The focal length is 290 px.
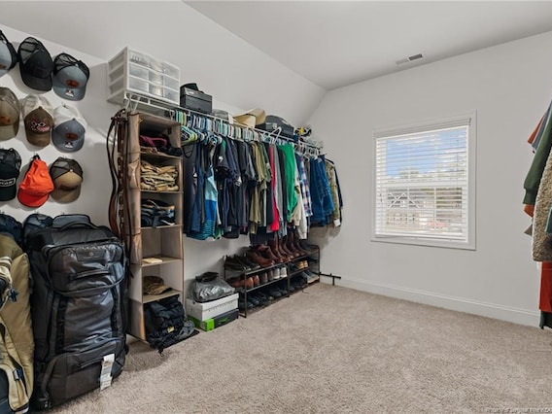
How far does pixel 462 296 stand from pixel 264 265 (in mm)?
2062

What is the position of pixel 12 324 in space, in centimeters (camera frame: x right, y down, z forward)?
(-137, 61, 153)

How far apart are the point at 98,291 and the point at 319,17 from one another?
2542 mm

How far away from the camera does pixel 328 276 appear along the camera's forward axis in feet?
12.8

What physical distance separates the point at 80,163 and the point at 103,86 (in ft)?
2.00

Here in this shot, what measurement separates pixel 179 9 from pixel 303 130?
77.3 inches

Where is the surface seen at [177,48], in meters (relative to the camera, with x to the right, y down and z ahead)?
(-0.82, -1.32, 2.43)

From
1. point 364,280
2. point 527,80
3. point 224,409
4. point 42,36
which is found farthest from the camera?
point 364,280

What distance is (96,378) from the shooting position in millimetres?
1662

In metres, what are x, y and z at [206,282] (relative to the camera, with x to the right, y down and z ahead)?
(-0.65, 0.71, 2.75)

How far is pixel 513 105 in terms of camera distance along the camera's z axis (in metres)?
2.69

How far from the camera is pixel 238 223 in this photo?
2.61m

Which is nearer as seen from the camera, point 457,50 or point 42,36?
point 42,36

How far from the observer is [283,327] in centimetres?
254

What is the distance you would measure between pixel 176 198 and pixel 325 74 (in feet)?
7.58

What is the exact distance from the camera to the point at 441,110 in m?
3.07

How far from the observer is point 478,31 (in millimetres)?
2544

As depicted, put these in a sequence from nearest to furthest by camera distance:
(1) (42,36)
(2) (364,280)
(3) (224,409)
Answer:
1. (3) (224,409)
2. (1) (42,36)
3. (2) (364,280)

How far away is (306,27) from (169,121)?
1433 mm

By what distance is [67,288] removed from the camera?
1588 millimetres

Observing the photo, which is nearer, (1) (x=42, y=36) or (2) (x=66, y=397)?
(2) (x=66, y=397)

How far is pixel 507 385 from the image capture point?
1.74m

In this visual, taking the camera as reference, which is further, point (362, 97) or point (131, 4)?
point (362, 97)
